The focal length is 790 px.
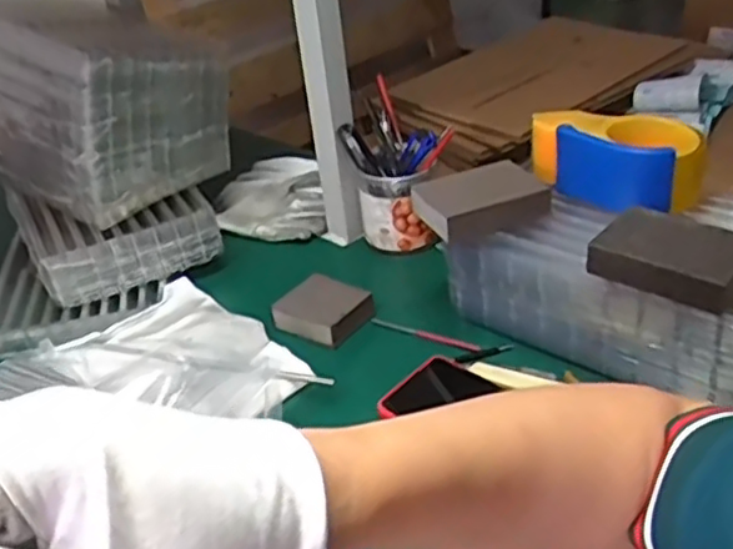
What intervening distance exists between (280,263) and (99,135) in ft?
0.719

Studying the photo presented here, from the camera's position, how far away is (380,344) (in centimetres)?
69.1

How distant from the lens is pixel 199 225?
30.52 inches

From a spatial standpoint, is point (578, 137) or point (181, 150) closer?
point (578, 137)

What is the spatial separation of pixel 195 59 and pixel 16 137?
191 millimetres

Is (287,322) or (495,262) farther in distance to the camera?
(287,322)

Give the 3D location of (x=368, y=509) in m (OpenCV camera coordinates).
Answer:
(0.001, 0.068, 0.229)

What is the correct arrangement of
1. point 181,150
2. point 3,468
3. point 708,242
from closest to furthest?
point 3,468 → point 708,242 → point 181,150

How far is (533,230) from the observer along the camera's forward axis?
0.643 m

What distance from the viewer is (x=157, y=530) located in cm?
18.1

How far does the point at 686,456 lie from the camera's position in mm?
297

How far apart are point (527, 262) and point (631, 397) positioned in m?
0.305

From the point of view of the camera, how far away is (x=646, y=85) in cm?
122.4

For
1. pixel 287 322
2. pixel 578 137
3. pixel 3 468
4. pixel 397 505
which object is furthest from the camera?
pixel 287 322

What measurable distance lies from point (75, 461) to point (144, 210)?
642 mm

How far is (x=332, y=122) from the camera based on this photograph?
750 millimetres

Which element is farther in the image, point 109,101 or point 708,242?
point 109,101

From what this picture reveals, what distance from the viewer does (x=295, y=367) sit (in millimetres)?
657

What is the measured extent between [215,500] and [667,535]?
0.183 meters

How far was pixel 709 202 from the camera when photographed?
2.107 feet

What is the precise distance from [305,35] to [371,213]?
0.596 feet

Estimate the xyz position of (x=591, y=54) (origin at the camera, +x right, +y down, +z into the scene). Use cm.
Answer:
(36.8, -36.1, 127.4)

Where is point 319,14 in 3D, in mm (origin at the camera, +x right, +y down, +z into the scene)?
(-41, -228, 693)
